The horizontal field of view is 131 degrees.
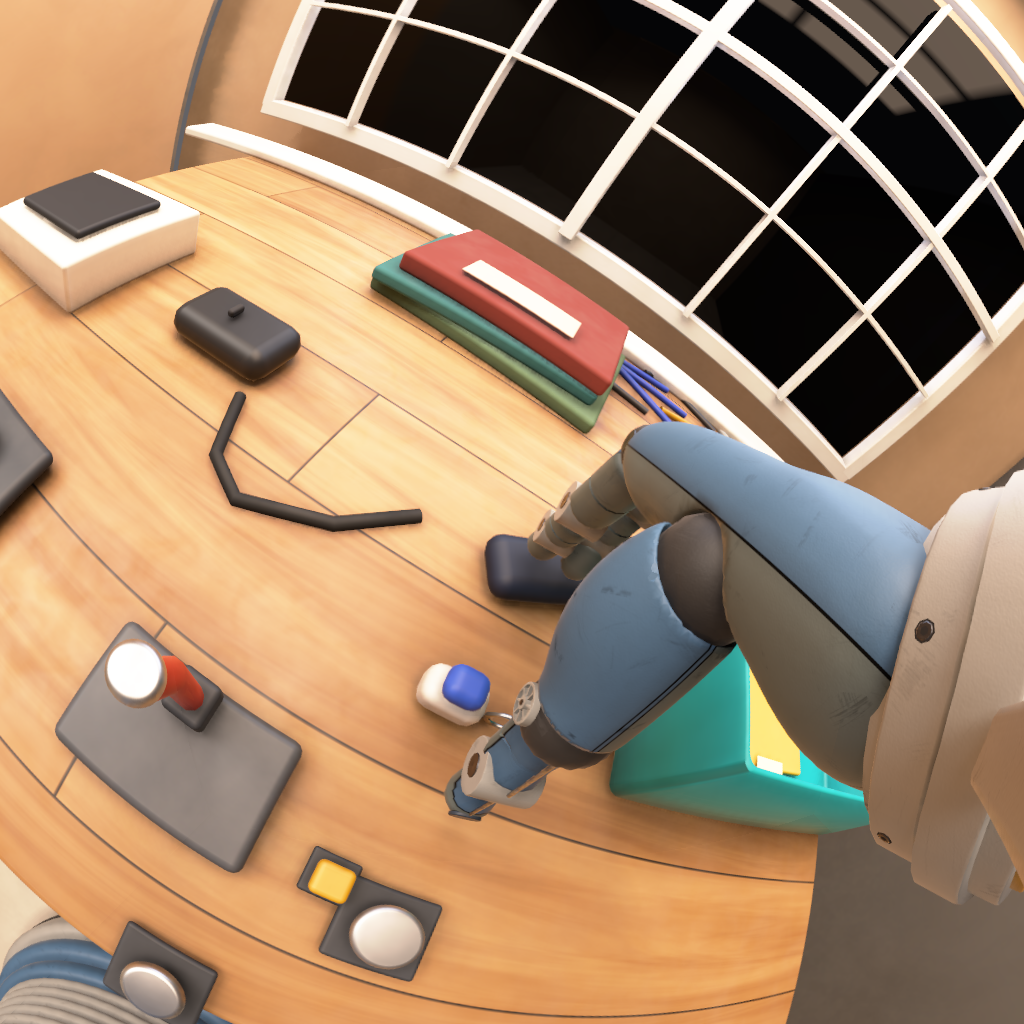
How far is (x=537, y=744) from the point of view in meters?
0.14

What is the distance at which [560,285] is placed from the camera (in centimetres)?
62.1

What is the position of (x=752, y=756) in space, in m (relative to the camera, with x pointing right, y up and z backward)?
(0.238, -0.242, -0.353)

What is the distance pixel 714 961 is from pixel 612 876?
0.17 meters

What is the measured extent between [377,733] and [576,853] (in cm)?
16.6

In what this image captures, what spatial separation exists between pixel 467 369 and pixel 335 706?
387 millimetres

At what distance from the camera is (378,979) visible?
0.483 feet

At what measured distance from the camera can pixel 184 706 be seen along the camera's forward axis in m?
0.16

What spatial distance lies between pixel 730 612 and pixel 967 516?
0.06 m

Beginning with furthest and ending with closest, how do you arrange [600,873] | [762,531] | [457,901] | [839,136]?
1. [839,136]
2. [600,873]
3. [457,901]
4. [762,531]

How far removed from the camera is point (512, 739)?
15.9 centimetres

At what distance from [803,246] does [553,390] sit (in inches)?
27.91

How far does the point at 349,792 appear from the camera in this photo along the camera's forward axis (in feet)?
0.71

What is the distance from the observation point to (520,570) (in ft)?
1.10

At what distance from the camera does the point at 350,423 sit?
372 millimetres

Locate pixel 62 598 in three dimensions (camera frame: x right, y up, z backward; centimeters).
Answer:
(-28.4, -5.5, -17.6)

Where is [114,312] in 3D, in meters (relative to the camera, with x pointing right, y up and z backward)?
(-0.406, 0.204, -0.295)

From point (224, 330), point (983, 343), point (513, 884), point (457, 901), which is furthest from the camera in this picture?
point (983, 343)

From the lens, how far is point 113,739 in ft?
0.48

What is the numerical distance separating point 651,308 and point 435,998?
3.730 feet

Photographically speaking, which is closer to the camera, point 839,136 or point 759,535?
point 759,535

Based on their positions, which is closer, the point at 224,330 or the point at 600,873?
the point at 600,873

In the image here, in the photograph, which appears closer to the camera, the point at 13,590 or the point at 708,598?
the point at 708,598
